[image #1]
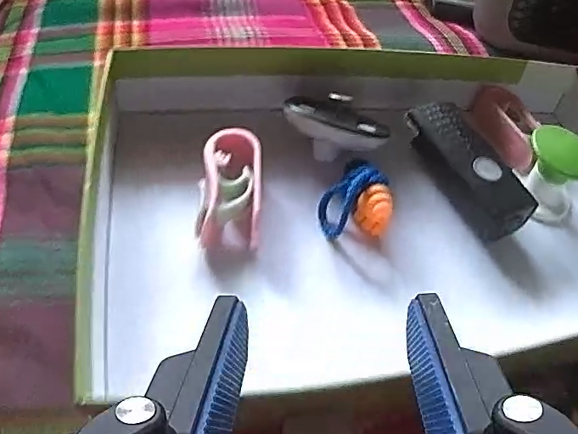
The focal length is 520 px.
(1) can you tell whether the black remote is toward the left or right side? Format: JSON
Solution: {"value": "right"}
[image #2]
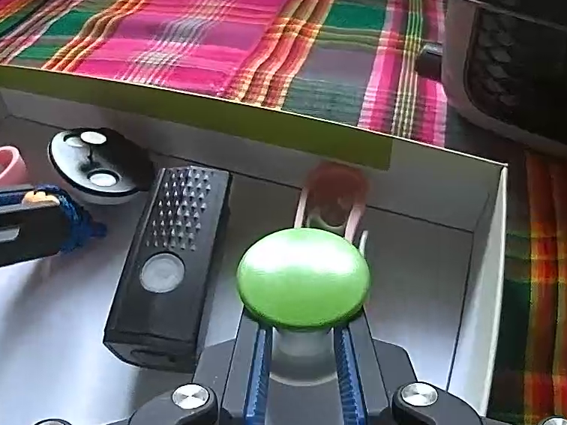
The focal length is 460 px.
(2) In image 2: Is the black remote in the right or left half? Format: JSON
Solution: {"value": "left"}
